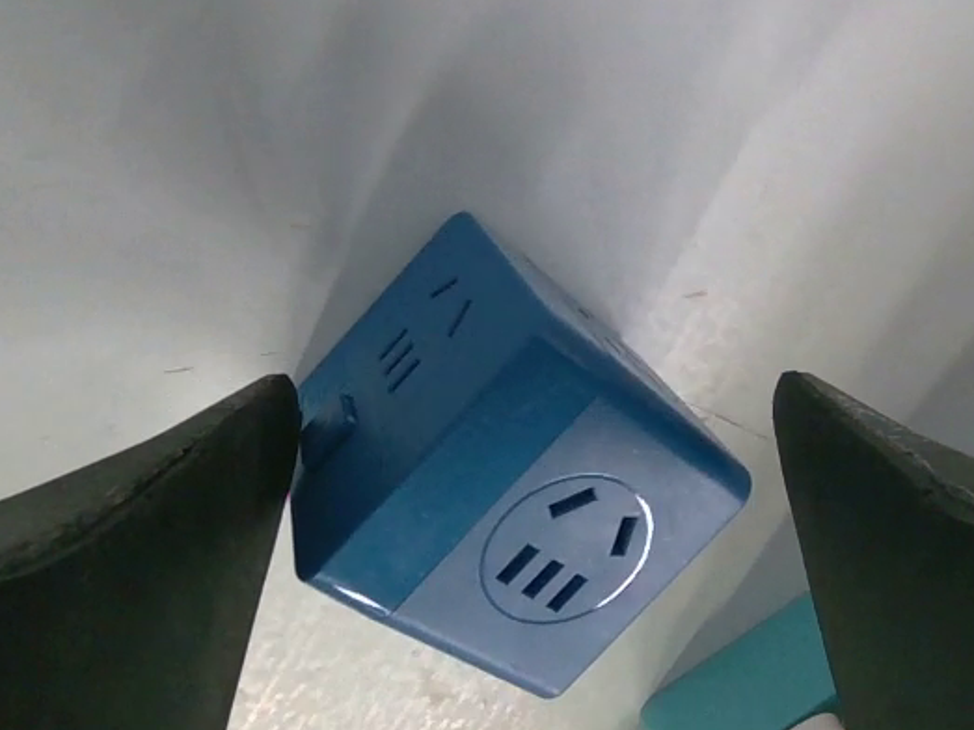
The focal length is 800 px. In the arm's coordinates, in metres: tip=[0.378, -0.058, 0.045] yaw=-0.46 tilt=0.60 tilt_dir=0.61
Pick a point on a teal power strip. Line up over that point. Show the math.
Teal power strip: pixel (760, 688)
Spot straight below the gripper: (536, 389)
Offset right in the image ≈ 0.077 m
Offset up in the image ≈ -0.126 m
Image right, in the arm's axes = (cos(yaw), sin(yaw)) = (cos(-0.46), sin(-0.46)) = (0.896, -0.444)
Image up, in the arm's axes = (-sin(yaw), cos(yaw)) = (0.444, 0.896)
Move = offset right × image right + offset up × image up = 0.077 × (0.896, -0.444) + (-0.126) × (0.444, 0.896) = (0.013, -0.147) m
Target = tip + move = (0.378, -0.058) + (0.013, -0.147) = (0.391, -0.205) m
Distance to move = √(0.013² + (-0.147)²) = 0.148 m
Lined up before moving (within 0.02 m)? 0.148 ≥ 0.02, so no
